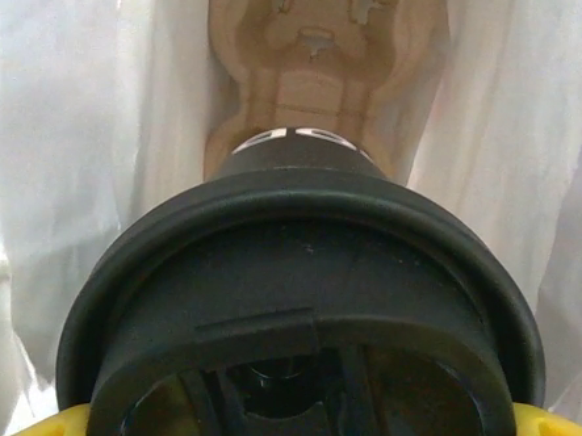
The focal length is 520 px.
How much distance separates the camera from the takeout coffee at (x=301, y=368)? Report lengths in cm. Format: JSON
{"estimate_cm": 7.8}
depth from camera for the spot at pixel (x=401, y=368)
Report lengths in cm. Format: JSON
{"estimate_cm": 7.5}
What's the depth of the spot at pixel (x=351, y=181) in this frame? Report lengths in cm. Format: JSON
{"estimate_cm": 8.3}
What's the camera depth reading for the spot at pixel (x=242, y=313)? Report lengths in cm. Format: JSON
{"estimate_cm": 6.9}
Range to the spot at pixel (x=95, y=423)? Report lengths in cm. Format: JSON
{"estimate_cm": 7.4}
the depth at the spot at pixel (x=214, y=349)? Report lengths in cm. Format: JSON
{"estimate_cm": 6.8}
